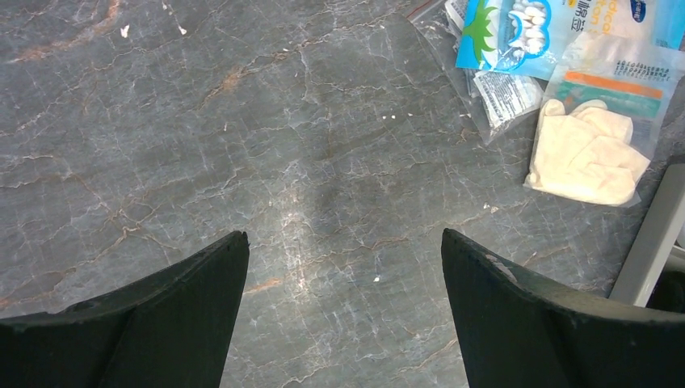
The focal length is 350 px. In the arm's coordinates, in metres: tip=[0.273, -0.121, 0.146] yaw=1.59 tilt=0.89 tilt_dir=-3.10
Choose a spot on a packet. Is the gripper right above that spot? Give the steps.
Packet: at (610, 90)
Going straight down, the gripper lands at: (348, 218)
Error right in the image ≈ 0.200 m
Error up in the image ≈ 0.098 m
Image right, in the arm's axes = (cos(yaw), sin(yaw)) = (cos(1.59), sin(1.59)) = (-0.019, 1.000)
Image up, in the arm's axes = (-sin(yaw), cos(yaw)) = (-1.000, -0.019)
Move = error right · image right + error up · image up = 0.200 · (-0.019, 1.000) + 0.098 · (-1.000, -0.019) = (-0.102, 0.198) m
Goal = tip + move = (0.273, -0.121) + (-0.102, 0.198) = (0.171, 0.077) m
Length of the move = √((-0.102)² + 0.198²) = 0.223 m
Lined up (within 0.02 m)? 0.223 ≥ 0.02, so no
